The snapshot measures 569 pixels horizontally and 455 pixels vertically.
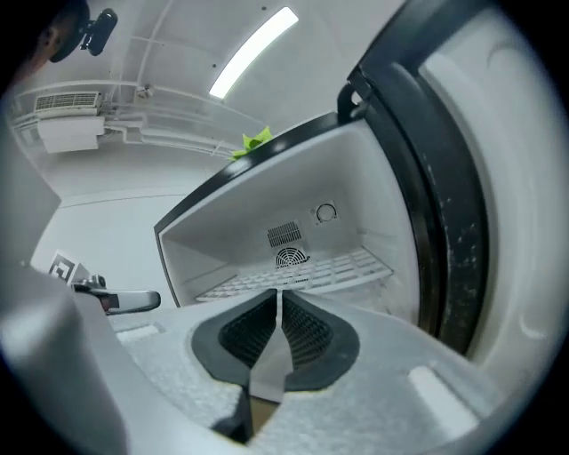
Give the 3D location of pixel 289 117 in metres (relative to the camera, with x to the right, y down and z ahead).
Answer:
(0.141, -2.605, 2.714)

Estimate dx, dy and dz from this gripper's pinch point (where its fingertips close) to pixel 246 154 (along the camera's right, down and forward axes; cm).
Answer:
(-3.3, -13.1, 2.6)

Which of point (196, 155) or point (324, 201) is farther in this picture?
point (196, 155)

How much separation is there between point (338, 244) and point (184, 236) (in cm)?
35.3

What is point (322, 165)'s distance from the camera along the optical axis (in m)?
0.16

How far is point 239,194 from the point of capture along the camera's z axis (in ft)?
0.55

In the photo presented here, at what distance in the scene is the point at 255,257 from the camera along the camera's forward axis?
1.262ft

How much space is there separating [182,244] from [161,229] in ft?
0.21

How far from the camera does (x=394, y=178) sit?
0.10 meters

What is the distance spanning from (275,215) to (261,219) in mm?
42

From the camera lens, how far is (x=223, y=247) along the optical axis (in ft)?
1.24

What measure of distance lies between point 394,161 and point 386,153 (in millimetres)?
11

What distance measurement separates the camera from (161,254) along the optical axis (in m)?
0.22

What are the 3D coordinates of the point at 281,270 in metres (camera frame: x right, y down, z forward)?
(-0.006, 0.116, 0.335)

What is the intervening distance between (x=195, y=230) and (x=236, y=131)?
3025mm

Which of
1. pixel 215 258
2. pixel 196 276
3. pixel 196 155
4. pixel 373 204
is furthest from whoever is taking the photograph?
pixel 196 155

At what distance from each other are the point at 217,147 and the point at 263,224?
7.268 feet

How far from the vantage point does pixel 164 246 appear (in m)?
0.22

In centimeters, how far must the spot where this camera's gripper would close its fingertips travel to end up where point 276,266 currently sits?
25.9

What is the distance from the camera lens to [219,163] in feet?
8.08

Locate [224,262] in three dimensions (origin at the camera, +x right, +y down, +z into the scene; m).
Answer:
(-0.171, 0.107, 0.363)

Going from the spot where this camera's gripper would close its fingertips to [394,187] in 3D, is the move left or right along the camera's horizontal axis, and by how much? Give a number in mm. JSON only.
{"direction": "right", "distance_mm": 105}

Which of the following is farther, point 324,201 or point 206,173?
point 206,173

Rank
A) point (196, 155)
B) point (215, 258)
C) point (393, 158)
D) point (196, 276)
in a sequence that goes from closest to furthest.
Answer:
point (393, 158) < point (196, 276) < point (215, 258) < point (196, 155)

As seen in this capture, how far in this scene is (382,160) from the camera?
96 millimetres

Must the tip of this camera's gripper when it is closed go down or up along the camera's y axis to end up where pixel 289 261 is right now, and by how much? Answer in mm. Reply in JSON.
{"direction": "down", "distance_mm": 41}
